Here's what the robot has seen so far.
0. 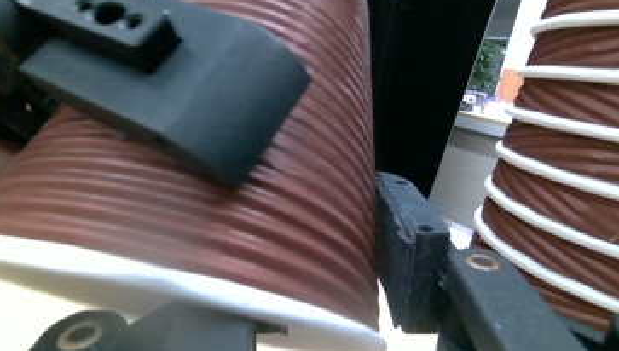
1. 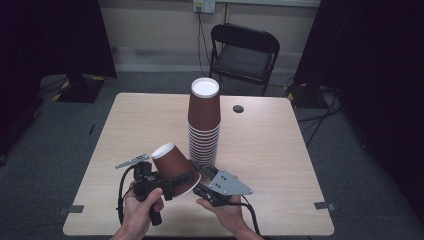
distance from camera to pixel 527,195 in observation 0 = 11.8 centimeters
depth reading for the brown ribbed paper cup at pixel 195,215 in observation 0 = 6.0 centimeters
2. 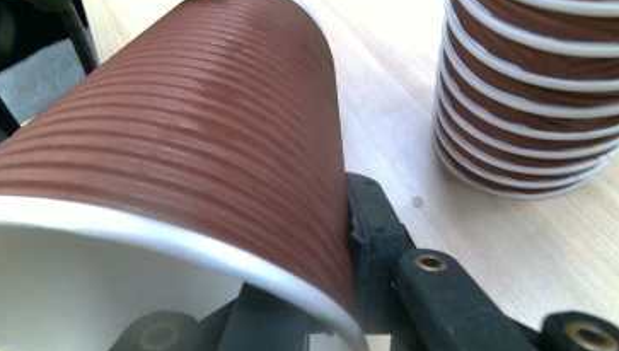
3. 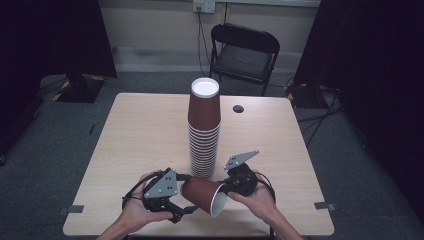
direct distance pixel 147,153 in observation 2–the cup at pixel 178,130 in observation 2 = 0.8 centimeters
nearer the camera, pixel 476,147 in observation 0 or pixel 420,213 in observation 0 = Pixel 420,213 in observation 0
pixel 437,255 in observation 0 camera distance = 7.8 centimeters
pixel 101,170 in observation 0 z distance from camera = 7.0 centimeters
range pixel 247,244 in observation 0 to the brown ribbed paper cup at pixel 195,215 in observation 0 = 1.0 centimeters
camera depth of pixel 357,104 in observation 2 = 24.1 centimeters
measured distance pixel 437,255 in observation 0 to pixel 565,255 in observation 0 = 5.6 centimeters
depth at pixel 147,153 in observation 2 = 6.3 centimeters
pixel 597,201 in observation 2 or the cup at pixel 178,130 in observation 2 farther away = Pixel 597,201 in observation 2
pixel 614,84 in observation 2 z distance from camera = 11.4 centimeters
